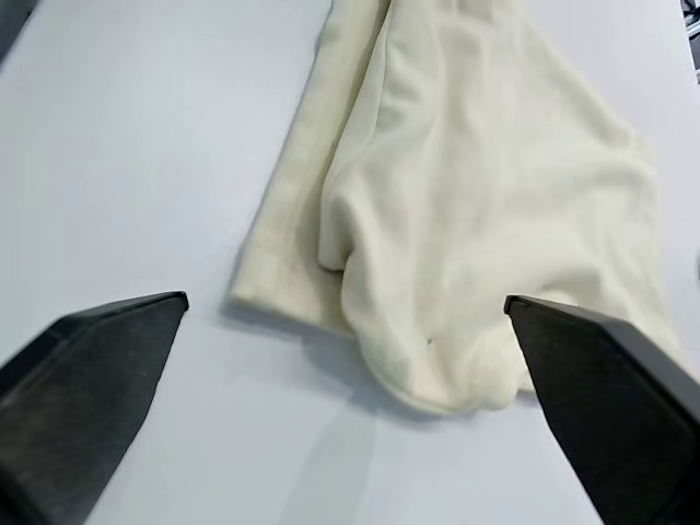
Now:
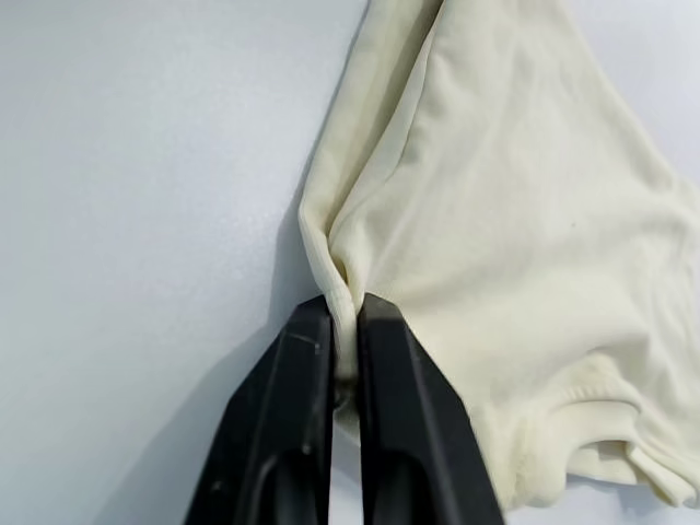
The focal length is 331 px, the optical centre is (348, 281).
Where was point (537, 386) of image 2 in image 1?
[502, 323]
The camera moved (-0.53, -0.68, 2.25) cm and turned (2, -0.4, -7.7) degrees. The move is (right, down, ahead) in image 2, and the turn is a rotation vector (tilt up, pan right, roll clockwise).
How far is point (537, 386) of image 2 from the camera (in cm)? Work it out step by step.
In image 1: (502, 323)
Lens distortion: small
Corrected for the turn = (502, 323) rotated by (-2, 0.4, 7.7) degrees = (498, 356)
Parallax in x = 498 - 537 = -39 px
Pixels from centre = 498 - 348 = 150 px
Depth = (focal length · move right - pixels from centre · move ahead) / parallax = (331 · (-0.53) - 150 · 2.25) / (-39) = (-175.43 - 337.5) / (-39) = -512.93 / (-39) = 13.2 cm
